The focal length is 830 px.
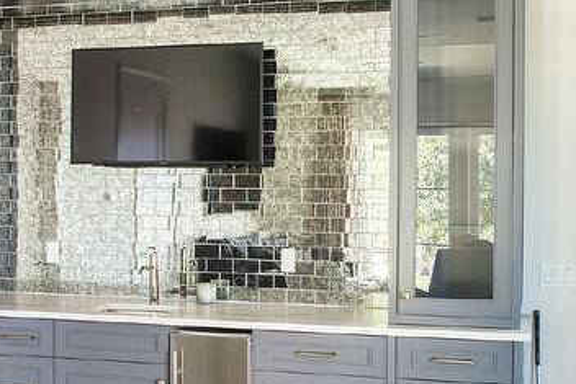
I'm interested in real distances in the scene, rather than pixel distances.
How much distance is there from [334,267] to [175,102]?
3.81ft

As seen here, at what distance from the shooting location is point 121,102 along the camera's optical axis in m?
4.32

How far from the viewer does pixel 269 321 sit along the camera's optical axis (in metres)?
3.66

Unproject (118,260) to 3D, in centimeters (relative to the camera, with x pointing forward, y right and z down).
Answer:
(446, -90, 37)

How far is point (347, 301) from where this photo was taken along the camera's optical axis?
4.12m

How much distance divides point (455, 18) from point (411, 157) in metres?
0.62

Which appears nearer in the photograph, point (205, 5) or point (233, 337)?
point (233, 337)

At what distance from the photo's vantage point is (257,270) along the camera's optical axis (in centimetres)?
423

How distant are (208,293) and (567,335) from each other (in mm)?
1725

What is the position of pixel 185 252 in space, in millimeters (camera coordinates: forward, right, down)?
(4330, -530, 315)

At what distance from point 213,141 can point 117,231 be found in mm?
772

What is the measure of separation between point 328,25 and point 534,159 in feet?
3.96

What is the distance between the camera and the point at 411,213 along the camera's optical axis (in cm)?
353

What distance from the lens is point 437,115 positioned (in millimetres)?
3522

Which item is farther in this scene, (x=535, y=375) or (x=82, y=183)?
(x=82, y=183)

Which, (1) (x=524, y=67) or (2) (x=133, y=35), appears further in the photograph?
(2) (x=133, y=35)

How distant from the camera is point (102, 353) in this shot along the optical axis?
385 cm

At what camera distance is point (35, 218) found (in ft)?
15.1

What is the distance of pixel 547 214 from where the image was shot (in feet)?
12.6

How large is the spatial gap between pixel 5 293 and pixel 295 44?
2.08m

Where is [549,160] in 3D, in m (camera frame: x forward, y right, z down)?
(3.83, 1.22, -0.15)
